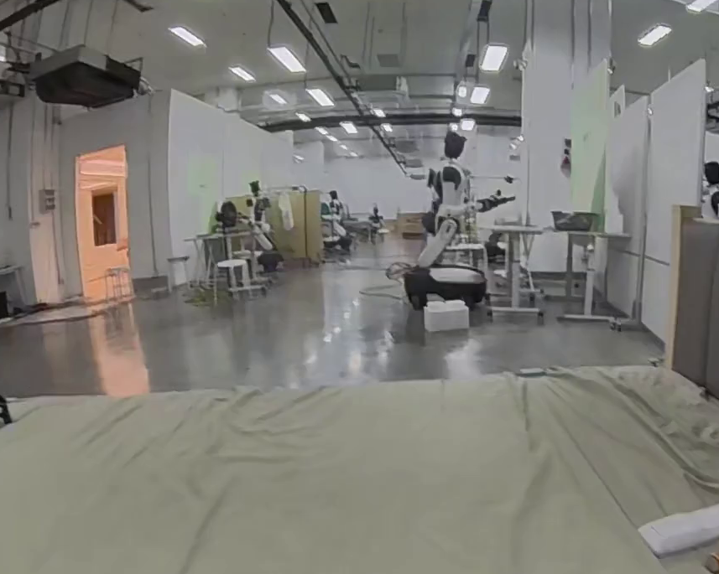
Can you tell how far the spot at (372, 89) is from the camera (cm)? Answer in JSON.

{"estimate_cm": 759.5}

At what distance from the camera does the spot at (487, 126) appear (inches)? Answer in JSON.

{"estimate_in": 270.0}

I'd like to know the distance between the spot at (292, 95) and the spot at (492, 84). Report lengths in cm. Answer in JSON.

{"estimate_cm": 326.2}

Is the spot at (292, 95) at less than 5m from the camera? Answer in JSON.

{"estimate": false}

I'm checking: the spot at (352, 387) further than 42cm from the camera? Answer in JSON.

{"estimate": true}

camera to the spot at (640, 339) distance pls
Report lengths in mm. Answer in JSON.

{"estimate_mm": 2827}

